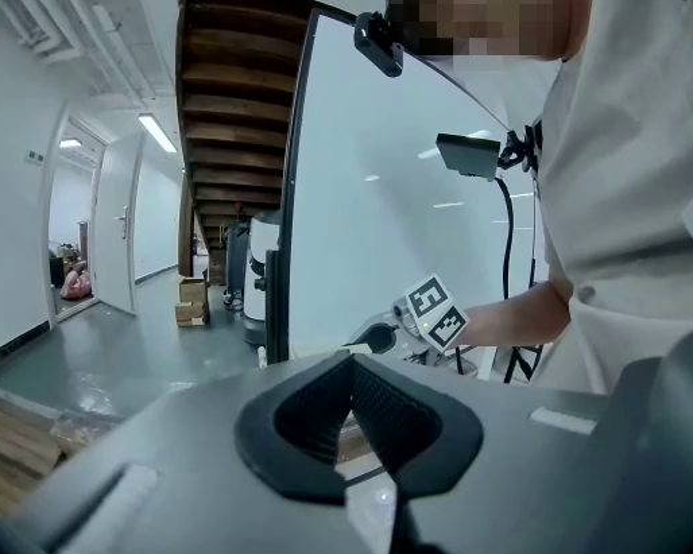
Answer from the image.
Looking at this photo, what's the depth of pixel column 347, row 339, in cm? -> 40.9 cm
Less than 18 cm between the lens and pixel column 395, row 108? Reply YES or NO. -> NO
Tell me the distance between the camera and the dark staircase at column 236, row 115. I need it in cm. -> 127.8 cm
i need the depth for pixel column 399, row 340
I need it in cm. -> 30.9 cm
Between pixel column 225, row 89 and pixel column 254, row 178, what's closest to the camera? -> Pixel column 225, row 89
Can you estimate how far the dark staircase at column 236, row 115 is from pixel column 252, row 245, in cm? -> 114.8 cm
Please compute the straight-line distance between pixel column 225, row 89 and pixel column 399, row 340. I need it in cm. -> 209.5 cm
